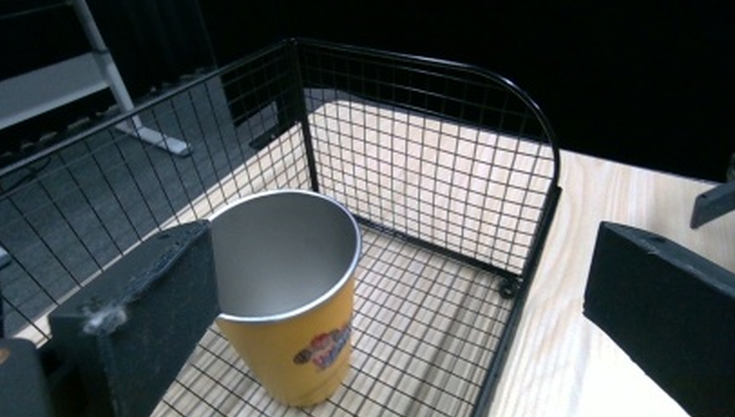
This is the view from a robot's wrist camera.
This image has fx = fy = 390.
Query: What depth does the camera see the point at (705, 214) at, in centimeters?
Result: About 28 cm.
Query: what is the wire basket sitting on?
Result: the wire basket is sitting on a light wood-look tabletop.
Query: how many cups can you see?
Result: just one
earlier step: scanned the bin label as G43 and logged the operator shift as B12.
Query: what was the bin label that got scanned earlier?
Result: the bin label was scanned as G43.
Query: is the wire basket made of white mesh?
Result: no, the wire basket is black.
